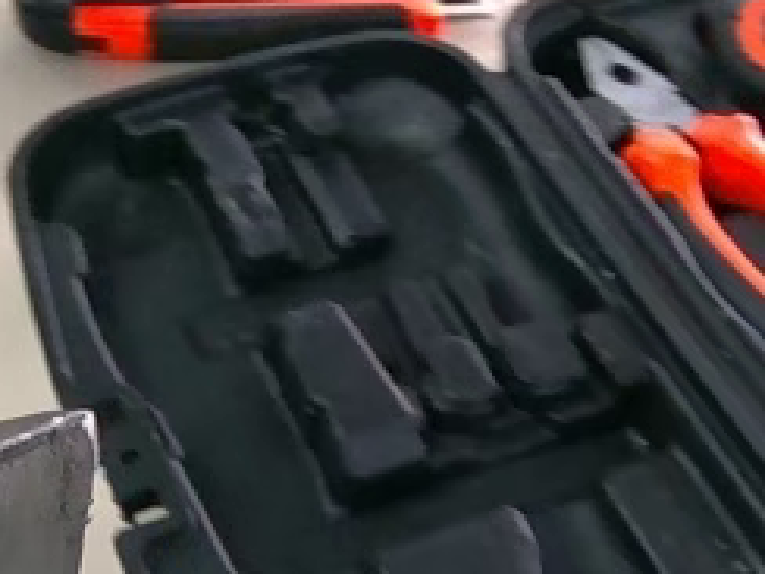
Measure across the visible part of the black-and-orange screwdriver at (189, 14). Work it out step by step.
Physical size ≈ 14.6 cm
Opposite edges: (17, 14), (487, 14)
Size in the image = 487 − 17 = 470 px
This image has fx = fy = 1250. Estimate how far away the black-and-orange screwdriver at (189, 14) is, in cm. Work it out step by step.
Depth = focal length × physical size ÷ size in the image = 1250 × 14.6 ÷ 470 = 38.8 cm
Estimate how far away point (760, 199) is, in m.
0.334
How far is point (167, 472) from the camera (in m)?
0.275
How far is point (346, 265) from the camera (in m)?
0.325
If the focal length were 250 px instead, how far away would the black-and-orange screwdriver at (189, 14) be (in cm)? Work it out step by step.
Depth = focal length × physical size ÷ size in the image = 250 × 14.6 ÷ 470 = 7.8 cm
